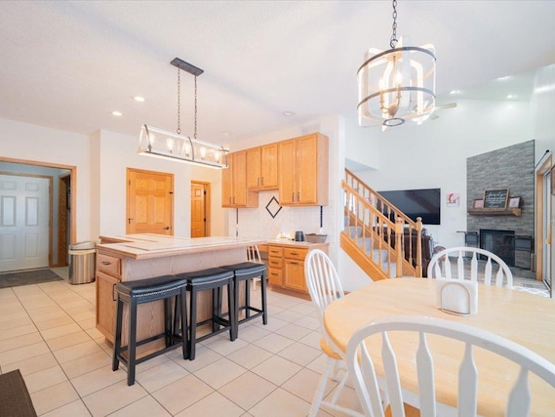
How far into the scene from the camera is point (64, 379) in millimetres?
2078

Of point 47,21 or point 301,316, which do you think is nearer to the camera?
point 47,21

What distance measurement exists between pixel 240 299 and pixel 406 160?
6973 millimetres

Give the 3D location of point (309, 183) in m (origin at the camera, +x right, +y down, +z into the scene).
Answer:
(0.52, -0.41, 4.29)

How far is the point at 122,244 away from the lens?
2.69 metres

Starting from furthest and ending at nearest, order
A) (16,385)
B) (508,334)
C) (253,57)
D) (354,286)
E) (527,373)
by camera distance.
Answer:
(354,286) → (253,57) → (16,385) → (508,334) → (527,373)

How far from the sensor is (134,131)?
5179 mm

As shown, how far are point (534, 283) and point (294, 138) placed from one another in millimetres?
5444

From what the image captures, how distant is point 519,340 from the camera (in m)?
1.02

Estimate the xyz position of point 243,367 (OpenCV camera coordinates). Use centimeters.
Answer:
(-28, 131, 222)

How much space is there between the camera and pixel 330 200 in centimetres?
437

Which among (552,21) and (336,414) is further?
(552,21)

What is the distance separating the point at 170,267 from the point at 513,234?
7945 mm

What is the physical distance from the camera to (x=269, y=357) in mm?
2365

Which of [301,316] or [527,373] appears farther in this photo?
[301,316]

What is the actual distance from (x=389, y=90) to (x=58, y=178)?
764cm

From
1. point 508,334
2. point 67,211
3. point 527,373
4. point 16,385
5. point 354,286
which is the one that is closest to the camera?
point 527,373

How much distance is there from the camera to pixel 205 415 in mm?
1701

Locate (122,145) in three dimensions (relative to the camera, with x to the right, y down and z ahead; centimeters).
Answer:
(-304, -123, 535)

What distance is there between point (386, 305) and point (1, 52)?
4.04m

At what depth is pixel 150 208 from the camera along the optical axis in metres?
5.75

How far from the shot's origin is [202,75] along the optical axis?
308cm

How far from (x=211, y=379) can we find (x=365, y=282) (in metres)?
2.70
